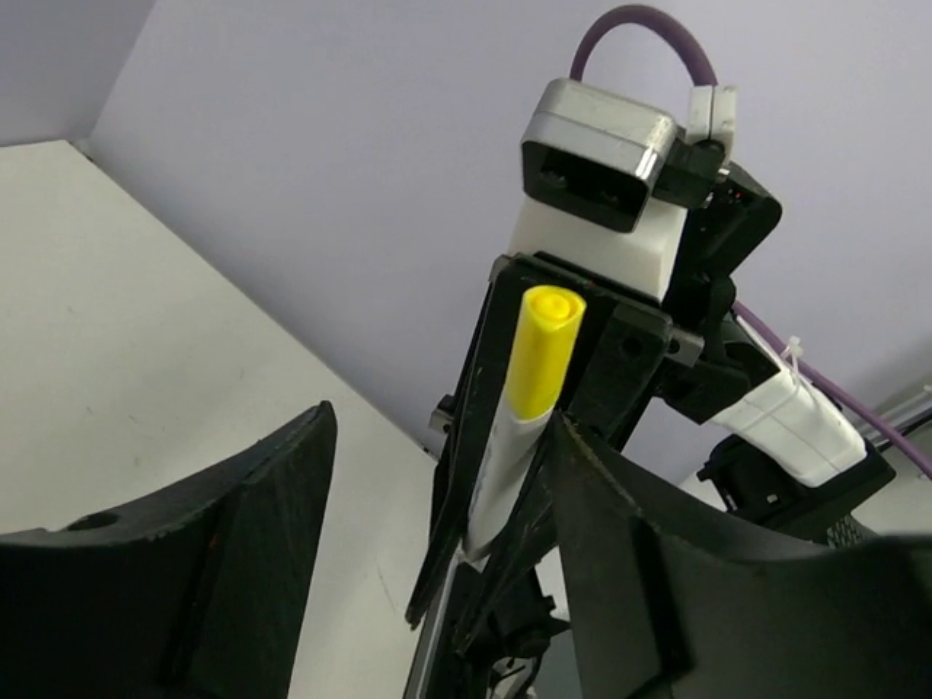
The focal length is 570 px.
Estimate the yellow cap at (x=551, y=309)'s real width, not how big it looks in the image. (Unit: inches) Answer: About 0.5 inches.
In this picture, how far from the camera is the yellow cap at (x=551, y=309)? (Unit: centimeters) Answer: It's roughly 11.1 centimeters from the lens.
